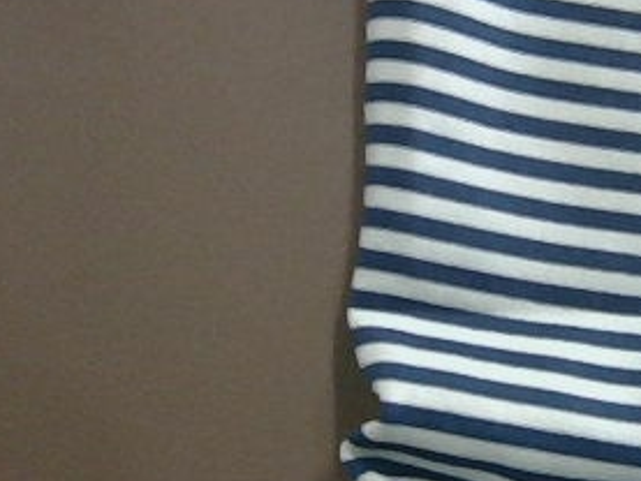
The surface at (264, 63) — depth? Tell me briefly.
Approximately 16.7 cm.
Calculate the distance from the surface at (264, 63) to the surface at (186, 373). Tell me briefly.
Roughly 4.9 cm.
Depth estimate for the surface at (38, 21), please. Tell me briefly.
Around 16.9 cm.
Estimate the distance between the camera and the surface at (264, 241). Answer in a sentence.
I'd say 16.6 cm.
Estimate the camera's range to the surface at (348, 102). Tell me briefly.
16.6 cm from the camera.
